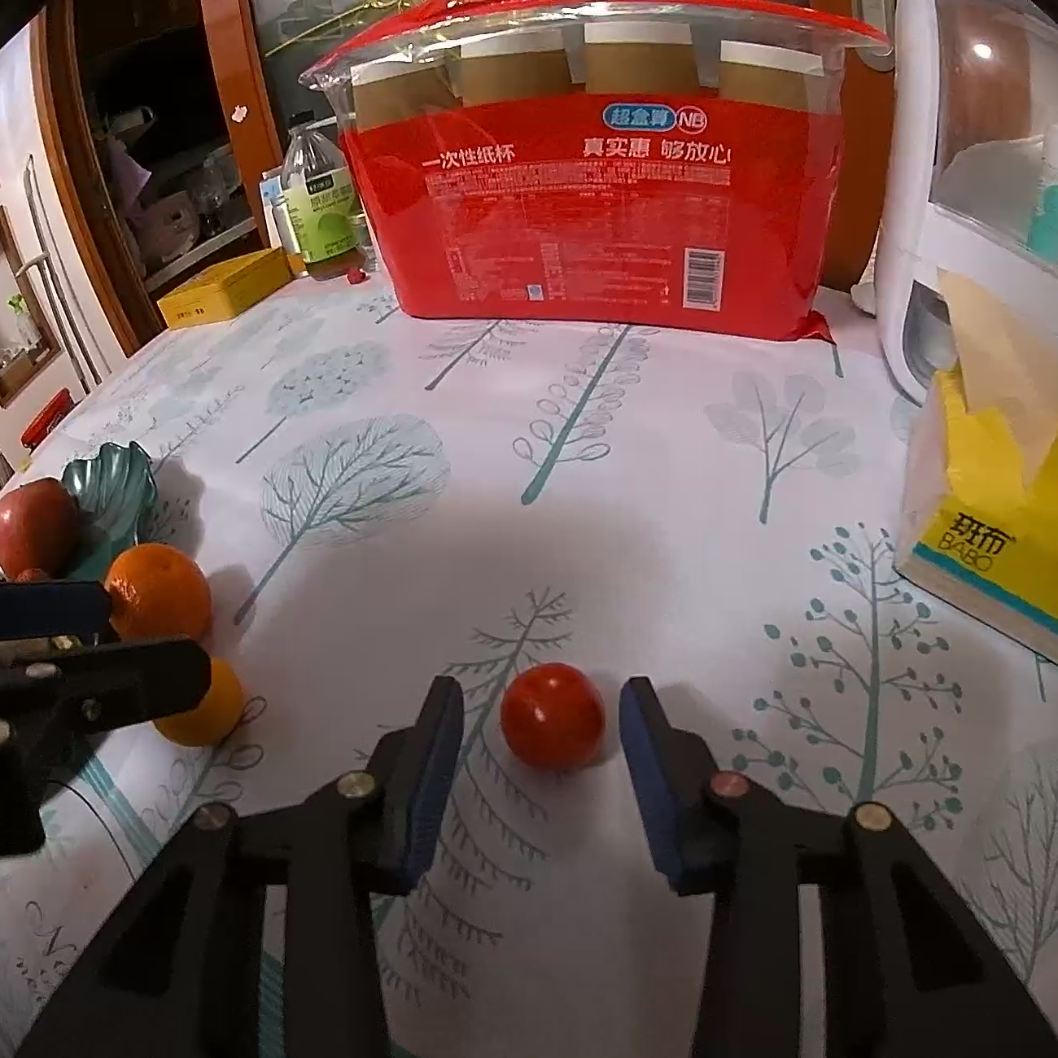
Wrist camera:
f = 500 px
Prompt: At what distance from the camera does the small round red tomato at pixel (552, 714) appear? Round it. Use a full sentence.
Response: From where the picture was taken, the small round red tomato at pixel (552, 714) is about 12 cm away.

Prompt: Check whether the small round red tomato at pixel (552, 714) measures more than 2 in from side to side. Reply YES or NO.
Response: NO.

